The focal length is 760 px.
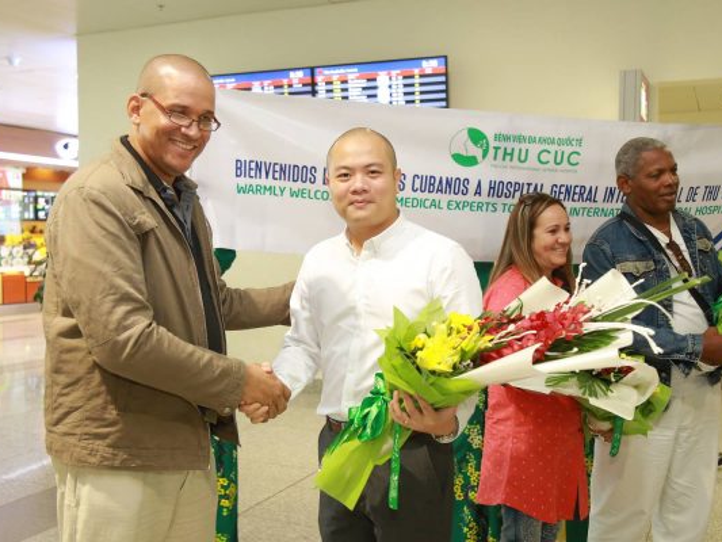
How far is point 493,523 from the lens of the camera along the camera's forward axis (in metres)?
2.89

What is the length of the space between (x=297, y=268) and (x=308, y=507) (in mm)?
2889

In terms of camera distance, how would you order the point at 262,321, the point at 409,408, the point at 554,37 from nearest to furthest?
the point at 409,408
the point at 262,321
the point at 554,37

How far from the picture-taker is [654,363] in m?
2.50

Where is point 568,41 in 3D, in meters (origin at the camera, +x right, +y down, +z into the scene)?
(1.53, -1.70, 5.66)

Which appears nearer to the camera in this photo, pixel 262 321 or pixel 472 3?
pixel 262 321

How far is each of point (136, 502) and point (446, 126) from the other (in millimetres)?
2130

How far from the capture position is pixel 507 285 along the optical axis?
2609mm

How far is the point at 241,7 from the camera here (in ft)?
20.9

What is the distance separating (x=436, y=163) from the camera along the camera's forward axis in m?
3.31

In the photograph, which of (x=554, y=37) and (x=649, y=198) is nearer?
(x=649, y=198)

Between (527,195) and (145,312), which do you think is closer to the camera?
(145,312)

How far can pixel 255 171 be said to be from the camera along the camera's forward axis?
3.21 m

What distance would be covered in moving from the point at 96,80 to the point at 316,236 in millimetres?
4753

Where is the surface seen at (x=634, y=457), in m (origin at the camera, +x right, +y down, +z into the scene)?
(0.93, 0.64, 2.61)

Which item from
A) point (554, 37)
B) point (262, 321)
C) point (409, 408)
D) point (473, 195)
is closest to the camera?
point (409, 408)

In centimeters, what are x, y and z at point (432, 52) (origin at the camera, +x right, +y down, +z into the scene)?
(57, -173, 603)

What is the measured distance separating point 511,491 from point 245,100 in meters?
1.88

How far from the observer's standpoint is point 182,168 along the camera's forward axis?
188 cm

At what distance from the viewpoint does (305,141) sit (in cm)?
323

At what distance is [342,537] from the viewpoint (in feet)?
5.97

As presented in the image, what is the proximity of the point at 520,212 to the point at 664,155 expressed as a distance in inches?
20.2

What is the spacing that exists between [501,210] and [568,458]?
50.0 inches
